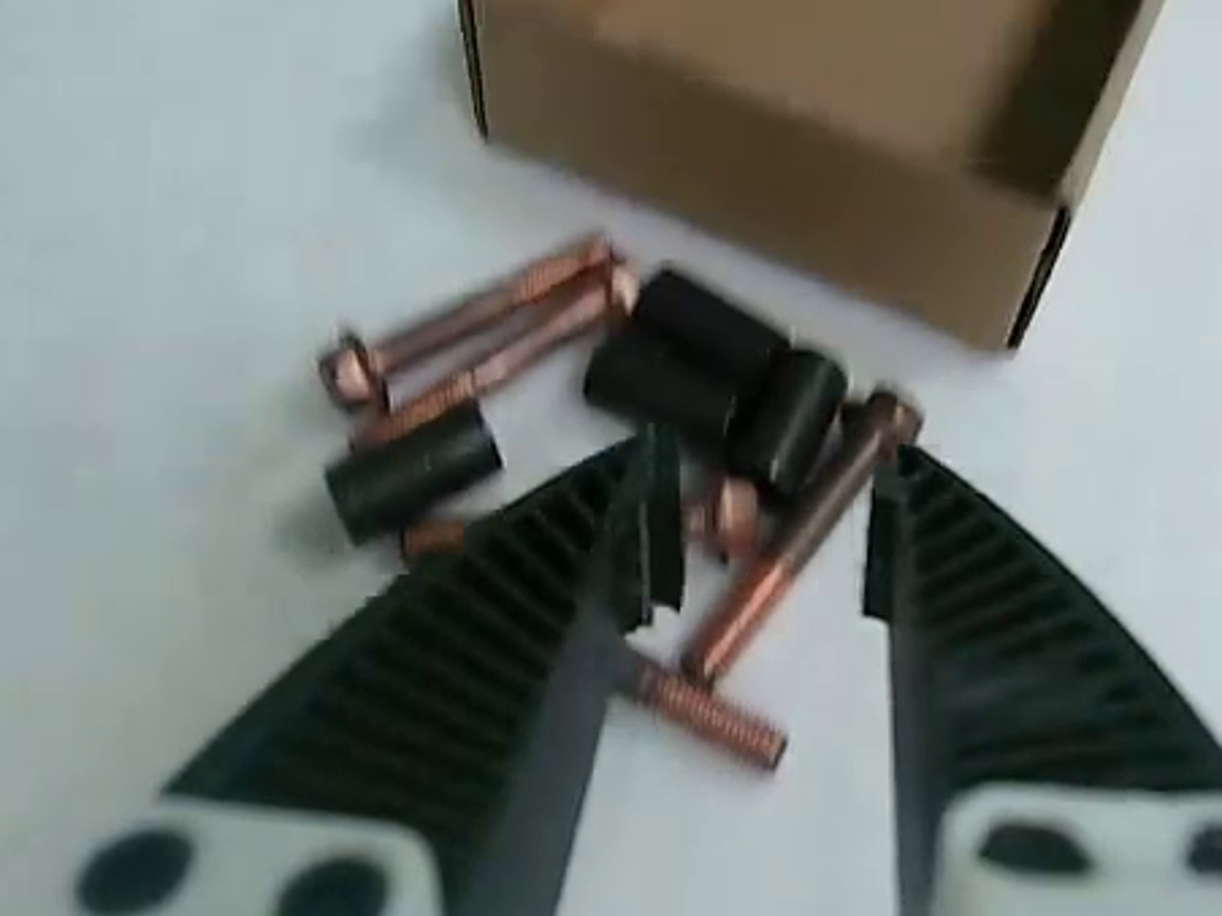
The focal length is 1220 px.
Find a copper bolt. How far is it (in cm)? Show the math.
Pixel: (890, 421)
Edges: (686, 674), (905, 401)
Apparent size = √((905 - 686)² + (674 - 401)²) = 350 px
True size ≈ 7.2 cm
Depth = focal length · true size / apparent size = 1220 · 7.2 / 350 = 25.1 cm
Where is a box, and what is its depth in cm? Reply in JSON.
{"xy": [827, 6], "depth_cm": 35.2}
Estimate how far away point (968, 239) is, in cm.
26.7
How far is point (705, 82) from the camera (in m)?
0.27
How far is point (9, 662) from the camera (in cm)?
23.2
